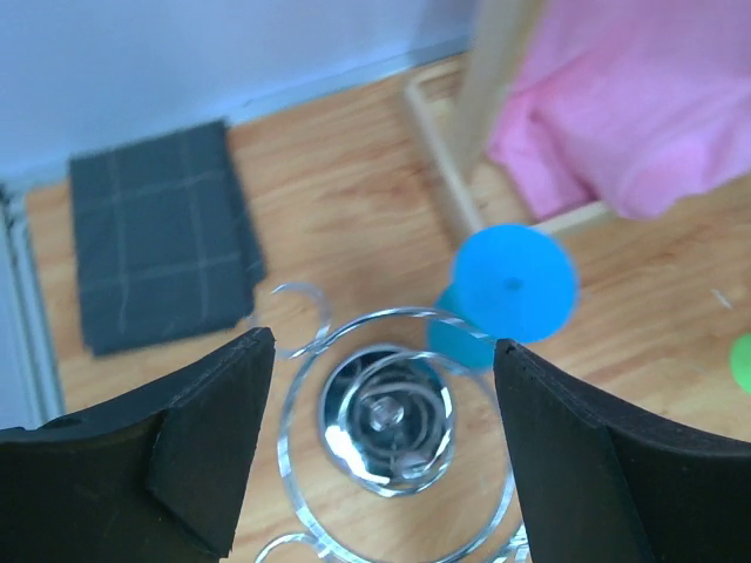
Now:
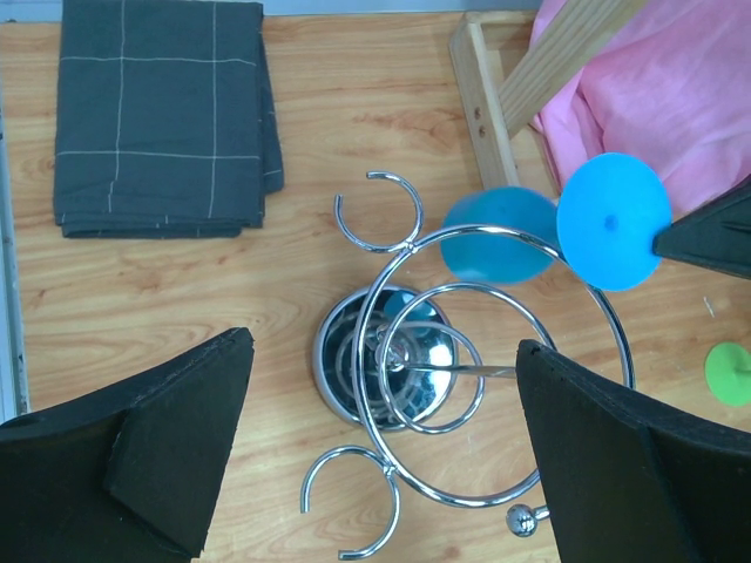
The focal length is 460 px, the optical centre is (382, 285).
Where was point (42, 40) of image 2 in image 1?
[60, 196]
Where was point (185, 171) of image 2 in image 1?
[180, 282]
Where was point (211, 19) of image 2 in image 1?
[183, 145]
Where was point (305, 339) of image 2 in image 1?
[309, 409]
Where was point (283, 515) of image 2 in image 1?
out of view
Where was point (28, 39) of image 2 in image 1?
[49, 199]
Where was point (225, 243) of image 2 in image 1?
[226, 335]
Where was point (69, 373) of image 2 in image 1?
hidden
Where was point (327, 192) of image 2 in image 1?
[307, 271]
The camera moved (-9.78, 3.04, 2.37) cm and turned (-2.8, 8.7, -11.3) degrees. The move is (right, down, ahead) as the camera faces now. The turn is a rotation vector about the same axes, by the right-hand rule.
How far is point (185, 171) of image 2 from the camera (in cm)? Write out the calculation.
Match in image 1: (180, 282)
Lens distortion: small
Corrected for the turn = (180, 282) rotated by (2.8, -8.7, 11.3) degrees = (97, 208)
Parallax in x = 97 - 185 = -88 px
Pixels from centre = 97 - 382 = -285 px
Depth = (focal length · move right - pixels from centre · move ahead) / parallax = (460 · (-9.78) - (-285) · 2.37) / (-88) = (-4498.8 - (-675.45)) / (-88) = -3823.35 / (-88) = 43.4 cm
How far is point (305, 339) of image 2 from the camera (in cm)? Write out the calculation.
Match in image 1: (309, 409)
Lens distortion: small
Corrected for the turn = (309, 409) rotated by (2.8, -8.7, 11.3) degrees = (215, 366)
Parallax in x = 215 - 305 = -90 px
Pixels from centre = 215 - 382 = -167 px
Depth = (focal length · move right - pixels from centre · move ahead) / parallax = (460 · (-9.78) - (-167) · 2.37) / (-90) = (-4498.8 - (-395.79)) / (-90) = -4103.01 / (-90) = 45.6 cm
